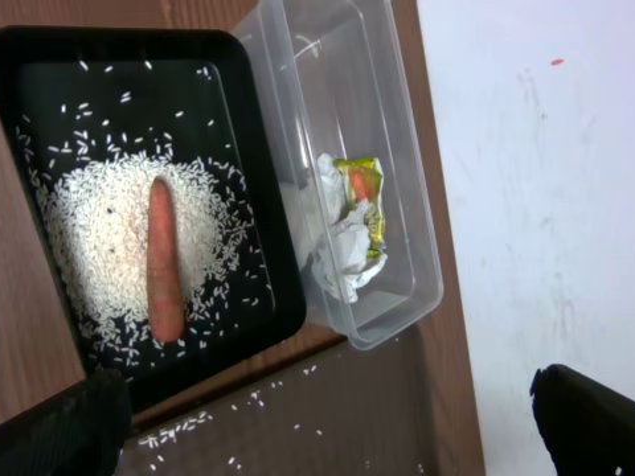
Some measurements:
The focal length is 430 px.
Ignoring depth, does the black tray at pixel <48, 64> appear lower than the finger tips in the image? no
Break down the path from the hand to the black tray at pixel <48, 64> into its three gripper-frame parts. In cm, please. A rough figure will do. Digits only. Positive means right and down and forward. -20, -5, +26
